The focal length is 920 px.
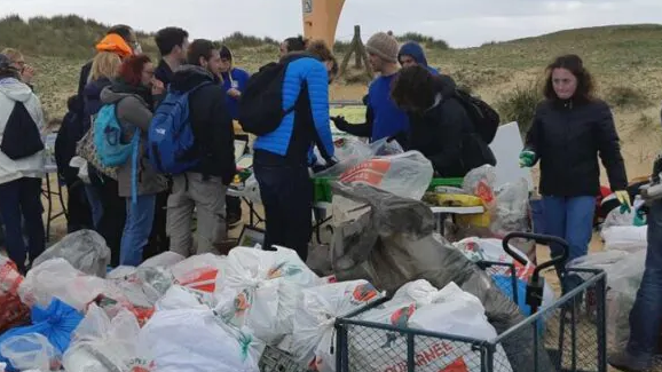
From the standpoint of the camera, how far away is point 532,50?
25745 millimetres

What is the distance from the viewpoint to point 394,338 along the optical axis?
3.13 meters

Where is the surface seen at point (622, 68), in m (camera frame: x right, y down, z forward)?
(5.78, -2.33, 18.16)

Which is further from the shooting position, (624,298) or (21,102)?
(21,102)

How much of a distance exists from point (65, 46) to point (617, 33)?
18.7m

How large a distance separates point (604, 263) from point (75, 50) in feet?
81.2

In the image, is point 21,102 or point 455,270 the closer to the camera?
point 455,270

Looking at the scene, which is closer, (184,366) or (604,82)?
(184,366)

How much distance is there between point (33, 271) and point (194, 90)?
5.29 feet

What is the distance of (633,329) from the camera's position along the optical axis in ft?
16.3

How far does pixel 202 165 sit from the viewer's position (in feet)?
19.2

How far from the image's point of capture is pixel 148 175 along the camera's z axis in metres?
6.20

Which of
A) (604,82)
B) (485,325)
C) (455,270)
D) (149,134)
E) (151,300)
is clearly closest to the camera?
(485,325)

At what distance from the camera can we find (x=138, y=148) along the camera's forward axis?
610 centimetres

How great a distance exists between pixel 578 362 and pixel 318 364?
1.09 m

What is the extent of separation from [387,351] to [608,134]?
2.79m

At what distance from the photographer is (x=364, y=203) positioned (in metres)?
4.76

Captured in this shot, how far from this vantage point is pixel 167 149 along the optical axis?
224 inches

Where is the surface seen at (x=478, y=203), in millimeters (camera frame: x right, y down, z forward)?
(930, 109, 5774)

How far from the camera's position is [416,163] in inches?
217

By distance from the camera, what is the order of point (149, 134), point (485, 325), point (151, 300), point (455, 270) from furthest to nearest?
point (149, 134) > point (151, 300) > point (455, 270) > point (485, 325)

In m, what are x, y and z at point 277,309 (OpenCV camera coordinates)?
(-0.23, 0.54, 4.00)

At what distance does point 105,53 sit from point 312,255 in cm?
243
